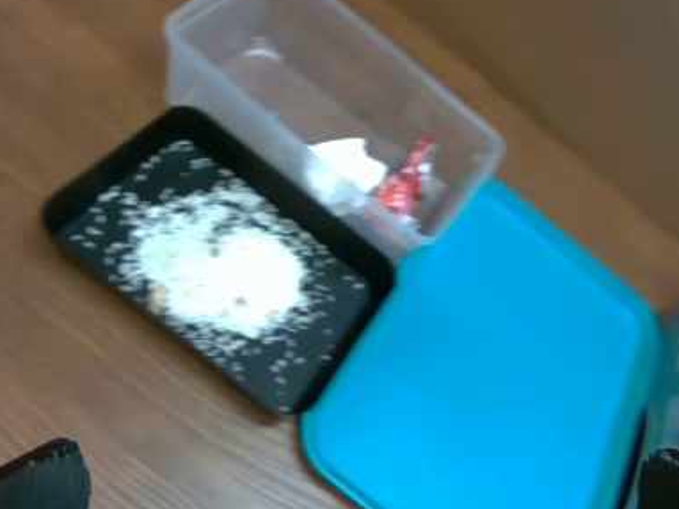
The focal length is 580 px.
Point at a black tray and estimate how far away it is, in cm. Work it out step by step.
Pixel: (279, 371)
Endpoints: (102, 160), (349, 348)
Size in pixels = sqrt((349 - 102)^2 + (348 - 160)^2) = 310 px
Real size: about 27.4 cm
Distance = focal length * real size / size in pixels = 580 * 27.4 / 310 = 51.3 cm
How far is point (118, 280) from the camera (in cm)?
48.5
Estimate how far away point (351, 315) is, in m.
0.559
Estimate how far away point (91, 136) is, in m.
0.539
